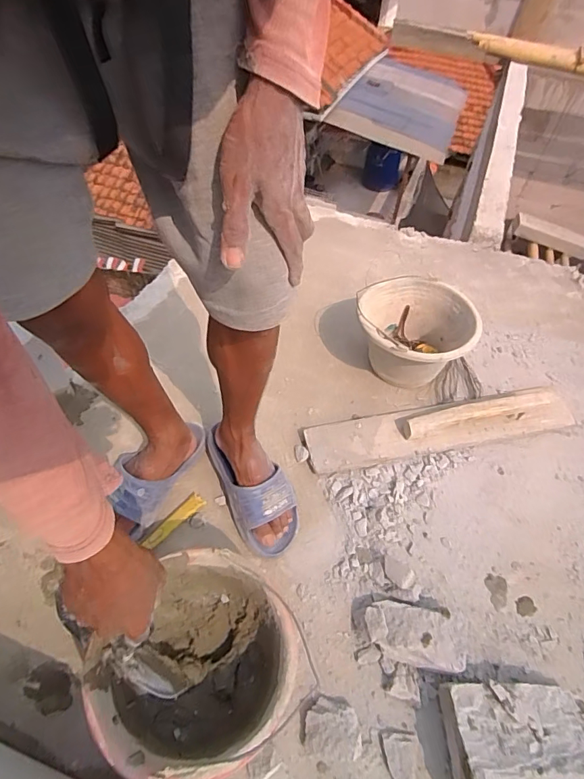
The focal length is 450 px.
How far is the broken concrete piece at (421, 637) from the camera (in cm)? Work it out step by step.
Opposite edges: (365, 625), (466, 649)
True size ≈ 15.9 cm
Size in the image = √((466 - 365)² + (649 - 625)²) = 104 px
Distance = focal length × true size / size in the image = 450 × 15.9 / 104 = 68.8 cm
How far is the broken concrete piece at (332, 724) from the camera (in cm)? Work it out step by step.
Opposite edges: (332, 697), (332, 762)
True size ≈ 8.9 cm
Size in the image = 762 - 697 = 65 px
Distance = focal length × true size / size in the image = 450 × 8.9 / 65 = 61.6 cm
